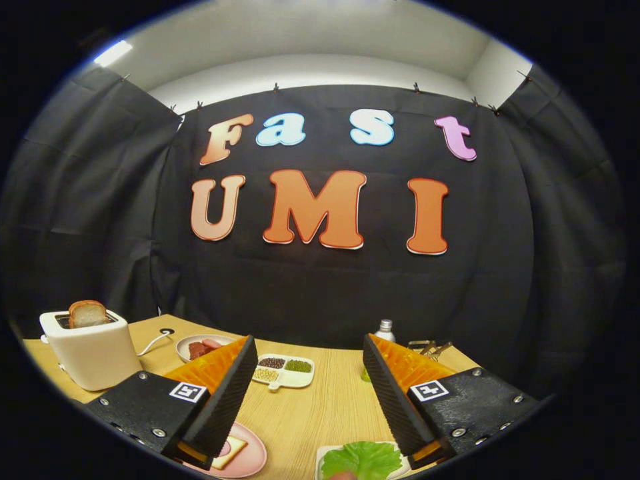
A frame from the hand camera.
how far apart the white divided dish near column 285, row 371 and the small round plate near column 185, row 348
(in inches)
=> approx. 11.5 inches
From the camera, how far is the wooden desk near column 319, row 407, in inches?
=> approx. 11.7 inches
Camera-to-small round plate near column 185, row 348 range, in inches?
=> approx. 17.5 inches
What's the camera's distance to the small bottle near column 385, row 329, in inches?
=> approx. 16.8 inches
